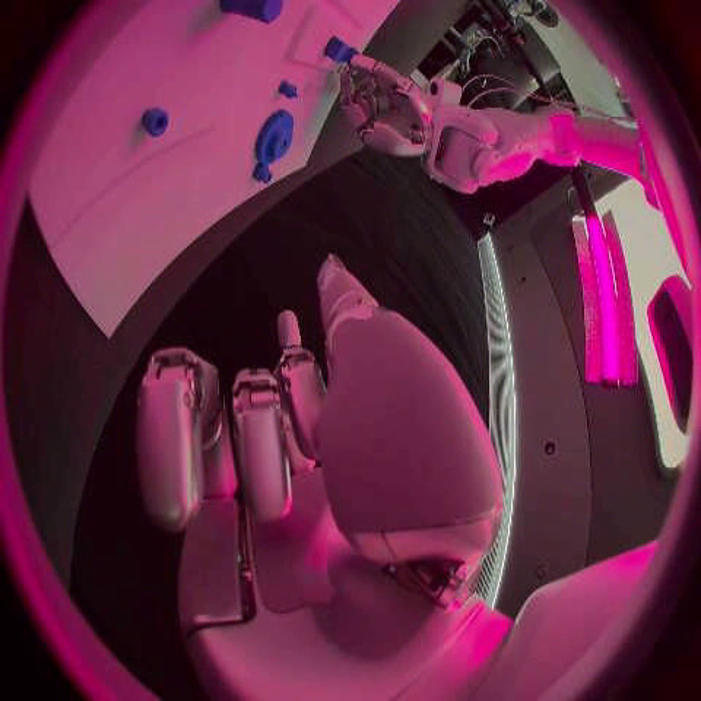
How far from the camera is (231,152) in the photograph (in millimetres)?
143

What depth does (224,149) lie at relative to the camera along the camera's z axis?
0.433ft

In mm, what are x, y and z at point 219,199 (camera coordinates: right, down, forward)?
(-148, -143, 179)

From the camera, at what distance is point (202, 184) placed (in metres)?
0.137

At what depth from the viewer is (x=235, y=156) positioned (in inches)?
6.06

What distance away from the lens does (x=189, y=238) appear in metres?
0.169

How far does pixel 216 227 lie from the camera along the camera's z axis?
0.229 m

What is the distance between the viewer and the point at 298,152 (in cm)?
26.7

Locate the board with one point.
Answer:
(132, 175)

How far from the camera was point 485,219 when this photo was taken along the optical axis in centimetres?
195.0

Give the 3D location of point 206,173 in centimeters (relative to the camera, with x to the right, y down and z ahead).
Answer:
(-13.3, -13.7, 13.2)
